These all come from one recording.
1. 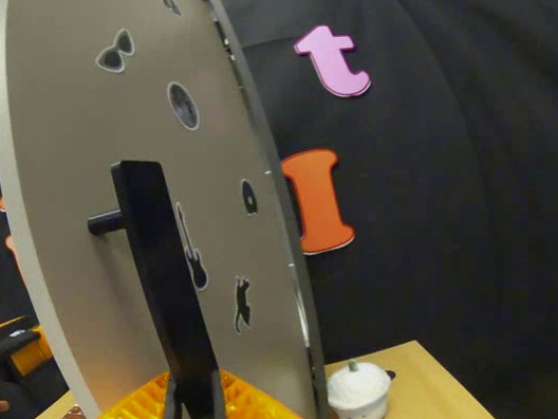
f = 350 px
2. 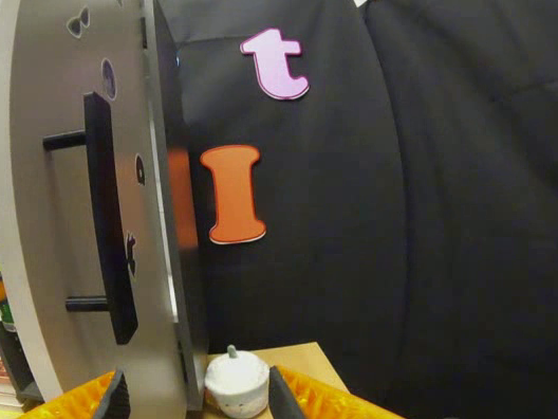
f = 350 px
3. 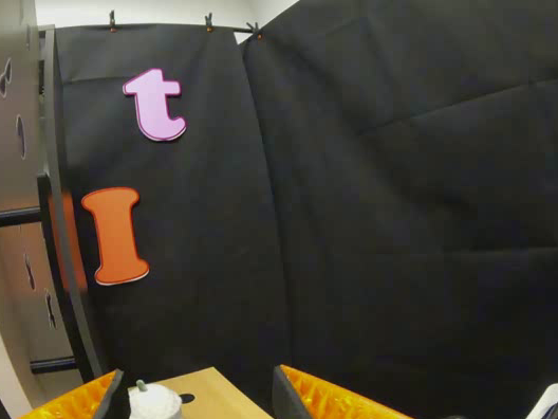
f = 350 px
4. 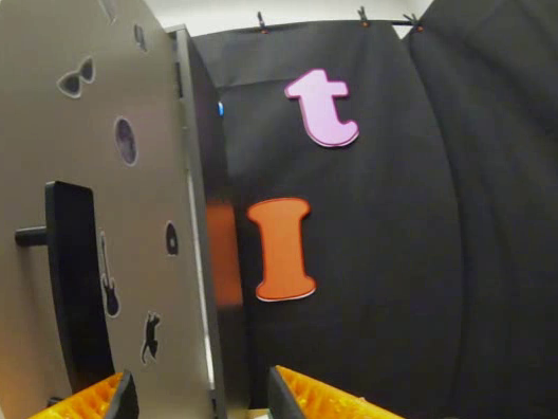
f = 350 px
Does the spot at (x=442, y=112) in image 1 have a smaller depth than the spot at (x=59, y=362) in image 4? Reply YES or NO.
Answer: NO
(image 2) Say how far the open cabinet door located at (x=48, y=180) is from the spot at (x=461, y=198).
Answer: 76.9 cm
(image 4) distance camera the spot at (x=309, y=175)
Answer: 71.2 cm
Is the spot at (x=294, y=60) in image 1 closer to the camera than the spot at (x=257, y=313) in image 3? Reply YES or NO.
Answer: YES
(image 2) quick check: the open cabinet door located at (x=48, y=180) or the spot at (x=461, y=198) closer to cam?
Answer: the open cabinet door located at (x=48, y=180)
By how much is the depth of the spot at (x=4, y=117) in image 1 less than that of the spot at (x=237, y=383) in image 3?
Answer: 74.7 cm
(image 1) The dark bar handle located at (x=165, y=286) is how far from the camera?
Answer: 10.5 cm
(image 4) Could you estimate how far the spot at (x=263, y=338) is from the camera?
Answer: 68.4 cm
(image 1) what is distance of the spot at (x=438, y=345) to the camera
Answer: 74.6 cm
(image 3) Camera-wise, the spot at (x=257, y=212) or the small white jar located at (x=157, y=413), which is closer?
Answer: the small white jar located at (x=157, y=413)
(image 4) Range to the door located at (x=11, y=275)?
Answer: 9.1 cm
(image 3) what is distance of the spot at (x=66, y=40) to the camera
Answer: 59.8 cm
